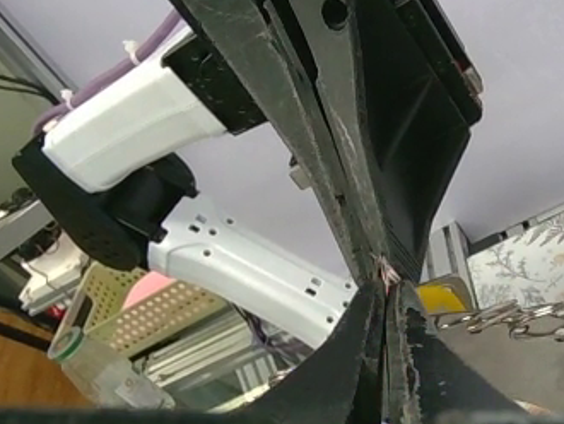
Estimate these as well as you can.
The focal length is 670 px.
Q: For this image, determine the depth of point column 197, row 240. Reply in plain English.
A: Its depth is about 20.9 inches.
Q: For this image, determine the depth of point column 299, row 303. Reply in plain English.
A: Its depth is about 20.6 inches.
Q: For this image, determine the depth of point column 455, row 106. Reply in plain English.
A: Its depth is about 8.8 inches.
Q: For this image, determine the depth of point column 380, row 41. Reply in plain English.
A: Its depth is about 8.3 inches.
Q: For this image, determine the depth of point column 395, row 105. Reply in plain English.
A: Its depth is about 8.4 inches.
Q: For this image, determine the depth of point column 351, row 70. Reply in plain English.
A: Its depth is about 7.4 inches.
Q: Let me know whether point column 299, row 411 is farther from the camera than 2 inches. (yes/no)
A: yes
